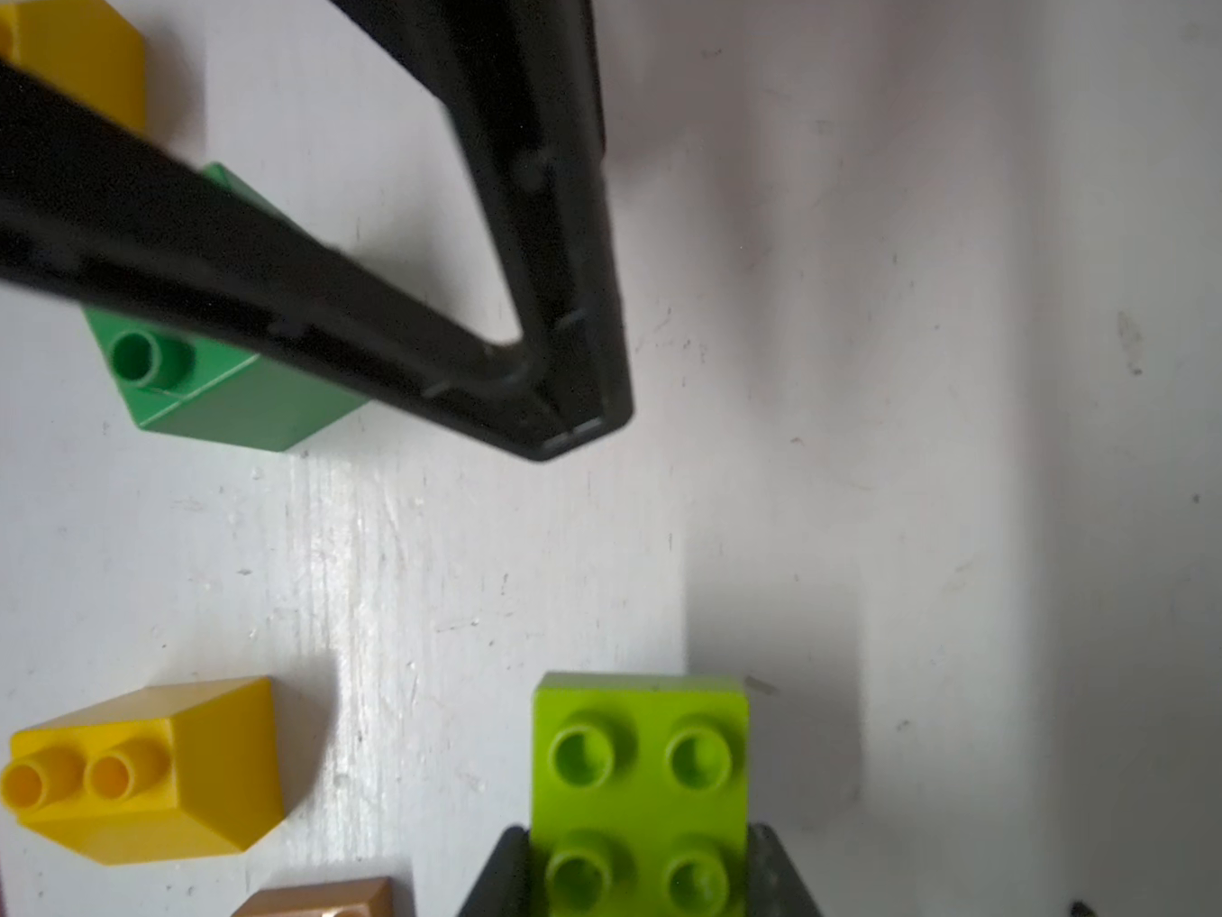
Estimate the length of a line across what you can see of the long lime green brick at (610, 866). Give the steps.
Physical span ≈ 2.8 cm
Edges: (535, 865), (743, 869)
Apparent span = √((743 - 535)² + (869 - 865)²) = 208 px
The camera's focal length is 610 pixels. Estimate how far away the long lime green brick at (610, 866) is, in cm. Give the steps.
Depth = focal length · physical span / apparent span = 610 · 2.8 / 208 = 8.2 cm
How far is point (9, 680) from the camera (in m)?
0.139
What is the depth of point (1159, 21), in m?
0.127
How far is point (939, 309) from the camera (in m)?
0.129
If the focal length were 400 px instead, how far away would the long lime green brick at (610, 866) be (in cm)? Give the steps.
Depth = focal length · physical span / apparent span = 400 · 2.8 / 208 = 5.4 cm
